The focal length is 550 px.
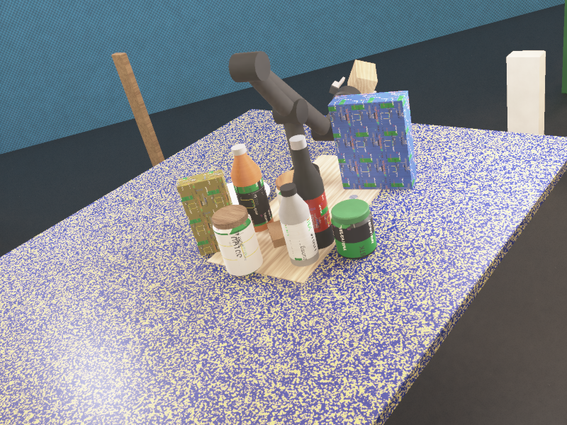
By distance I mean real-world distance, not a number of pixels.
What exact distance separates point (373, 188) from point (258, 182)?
27.6 centimetres

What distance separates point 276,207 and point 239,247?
27.0cm

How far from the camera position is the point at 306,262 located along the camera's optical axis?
106.0 cm

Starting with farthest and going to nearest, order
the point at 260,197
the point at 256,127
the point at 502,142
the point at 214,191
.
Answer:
the point at 256,127 → the point at 502,142 → the point at 260,197 → the point at 214,191

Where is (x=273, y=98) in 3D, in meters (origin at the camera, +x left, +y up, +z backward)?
(0.021, 0.247, -1.189)

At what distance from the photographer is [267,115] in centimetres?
184.5

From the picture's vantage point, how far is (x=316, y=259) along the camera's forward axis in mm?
1070

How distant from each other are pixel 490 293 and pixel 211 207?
1.083 metres

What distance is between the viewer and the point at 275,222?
1.192 meters

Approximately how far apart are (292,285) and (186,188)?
28.9cm

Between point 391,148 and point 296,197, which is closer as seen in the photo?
point 296,197

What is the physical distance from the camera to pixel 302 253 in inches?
41.28

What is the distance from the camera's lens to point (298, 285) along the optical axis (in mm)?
1020

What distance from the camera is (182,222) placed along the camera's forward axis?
1.332 metres

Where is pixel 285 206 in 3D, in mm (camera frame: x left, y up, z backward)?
(-3, 11, -1012)

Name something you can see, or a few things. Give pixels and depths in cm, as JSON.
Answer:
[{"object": "bottle", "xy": [312, 191], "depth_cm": 103.8}, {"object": "jar", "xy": [237, 240], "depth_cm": 103.3}, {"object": "box", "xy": [276, 234], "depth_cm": 114.8}]

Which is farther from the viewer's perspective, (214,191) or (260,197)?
(260,197)

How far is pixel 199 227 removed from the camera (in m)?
1.144
